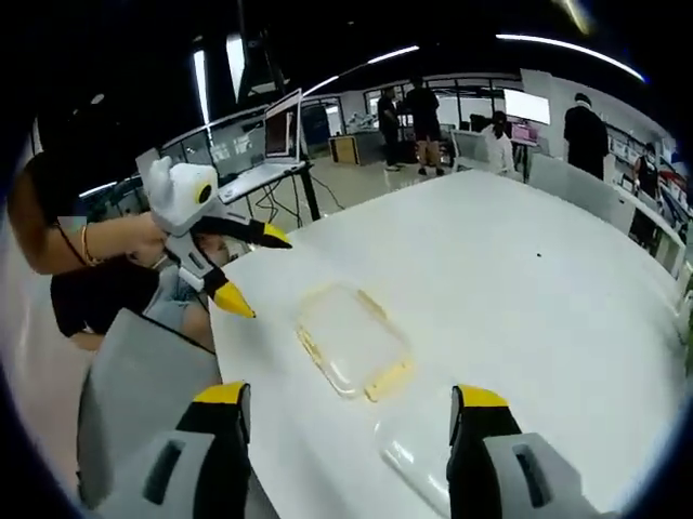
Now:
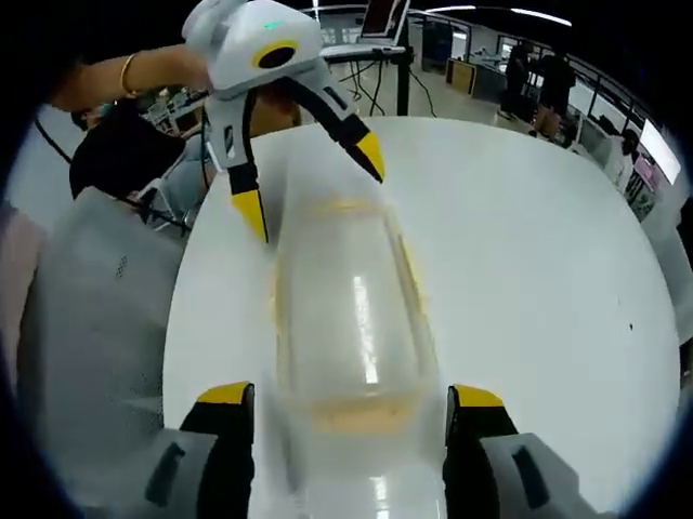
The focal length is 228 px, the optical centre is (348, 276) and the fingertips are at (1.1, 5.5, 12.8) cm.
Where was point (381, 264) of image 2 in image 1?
[357, 313]
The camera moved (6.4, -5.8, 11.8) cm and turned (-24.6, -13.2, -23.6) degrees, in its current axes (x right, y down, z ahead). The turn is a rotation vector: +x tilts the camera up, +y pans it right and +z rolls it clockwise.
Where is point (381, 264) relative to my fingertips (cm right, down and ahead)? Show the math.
Same point in image 1: (357, 313)
Lens distortion: small
Without the rotation = (357, 313) rotated by (24.6, 13.2, 23.6) degrees = (415, 227)
Shift in y = 227 - 264 = -37 px
Pixels from centre = 227 - 276 = -49 px
Depth = (focal length * move down - pixels from centre * move ahead) / shift = (228 * (-5.8) - (-49) * 11.8) / (-37) = (-1322.4 - (-578.2)) / (-37) = -744.2 / (-37) = 20.1 cm
Right of the camera = (x - centre x) * depth / focal length = (381 - 348) * 20.1 / 228 = 2.9 cm
Down from the camera = (y - centre y) * depth / focal length = (264 - 276) * 20.1 / 228 = -1.1 cm
From the fingertips = (right, down, depth) - fingertips = (2.9, -1.1, 20.1) - (1.1, 5.5, 12.8) = (1.8, -6.6, 7.3) cm
If I closed now, would that point be between the fingertips? no
